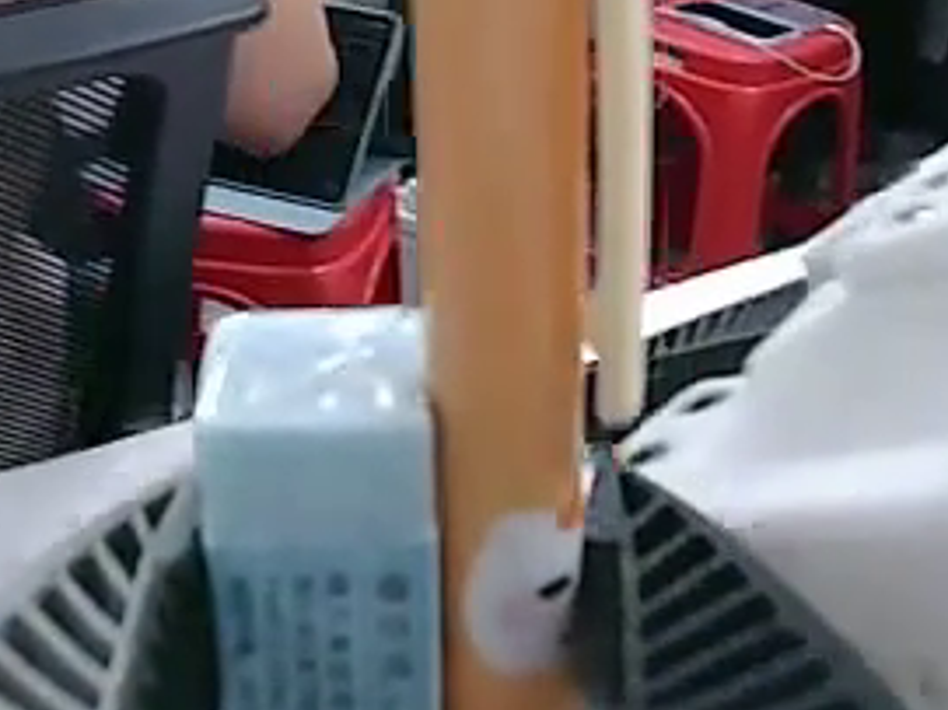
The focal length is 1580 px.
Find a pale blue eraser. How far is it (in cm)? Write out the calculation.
Location: (316, 480)
Endpoints: (222, 678), (439, 667)
Size in pixels = √((439 − 222)² + (678 − 667)²) = 217 px
Real size ≈ 1.6 cm
Depth = focal length × real size / size in pixels = 1580 × 1.6 / 217 = 11.6 cm
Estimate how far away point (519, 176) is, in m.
0.103
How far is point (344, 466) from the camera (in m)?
0.109
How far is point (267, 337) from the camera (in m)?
0.120
